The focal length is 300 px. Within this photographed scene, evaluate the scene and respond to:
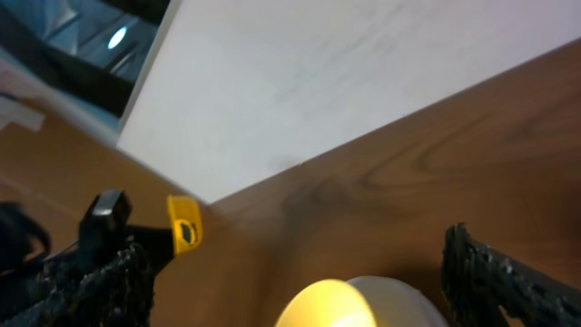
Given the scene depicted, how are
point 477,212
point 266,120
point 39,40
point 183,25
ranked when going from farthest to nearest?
point 39,40
point 266,120
point 183,25
point 477,212

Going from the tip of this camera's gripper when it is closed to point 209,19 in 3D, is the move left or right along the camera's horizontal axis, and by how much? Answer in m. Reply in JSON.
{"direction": "left", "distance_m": 0.119}

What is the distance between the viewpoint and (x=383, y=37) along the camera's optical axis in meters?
0.372

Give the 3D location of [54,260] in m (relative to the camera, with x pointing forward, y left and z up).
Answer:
(0.303, 0.242, -0.102)

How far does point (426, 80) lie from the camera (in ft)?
1.300

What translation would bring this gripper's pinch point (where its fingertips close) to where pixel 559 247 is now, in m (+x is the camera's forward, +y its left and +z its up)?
(0.118, -0.199, -0.028)

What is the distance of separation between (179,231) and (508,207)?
1.024 ft

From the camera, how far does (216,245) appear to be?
0.742 meters

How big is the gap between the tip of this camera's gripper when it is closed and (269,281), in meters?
0.409

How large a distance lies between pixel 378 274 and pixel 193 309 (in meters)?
0.468

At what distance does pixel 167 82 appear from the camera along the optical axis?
593 millimetres

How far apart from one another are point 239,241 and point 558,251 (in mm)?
544

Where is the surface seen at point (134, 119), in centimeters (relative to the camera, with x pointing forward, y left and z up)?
(75.3, 39.3, 10.9)

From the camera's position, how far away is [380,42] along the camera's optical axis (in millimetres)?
378

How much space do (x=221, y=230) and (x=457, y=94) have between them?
0.627m

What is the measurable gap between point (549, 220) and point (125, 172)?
0.997 metres

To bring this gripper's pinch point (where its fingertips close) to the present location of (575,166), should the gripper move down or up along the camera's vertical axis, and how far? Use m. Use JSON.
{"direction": "up", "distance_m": 0.031}

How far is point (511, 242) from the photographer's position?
0.238 meters

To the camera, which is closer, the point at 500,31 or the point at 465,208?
the point at 465,208

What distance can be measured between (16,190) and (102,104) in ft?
1.024

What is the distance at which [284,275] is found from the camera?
44.8cm

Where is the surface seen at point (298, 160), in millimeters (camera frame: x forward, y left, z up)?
(634, -23, 4)

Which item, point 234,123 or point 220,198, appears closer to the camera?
point 234,123

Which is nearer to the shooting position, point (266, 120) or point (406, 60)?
point (406, 60)

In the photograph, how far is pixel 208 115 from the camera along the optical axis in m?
0.630

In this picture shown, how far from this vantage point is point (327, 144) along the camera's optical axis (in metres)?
0.563

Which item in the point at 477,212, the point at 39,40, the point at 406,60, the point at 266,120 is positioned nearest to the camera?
the point at 477,212
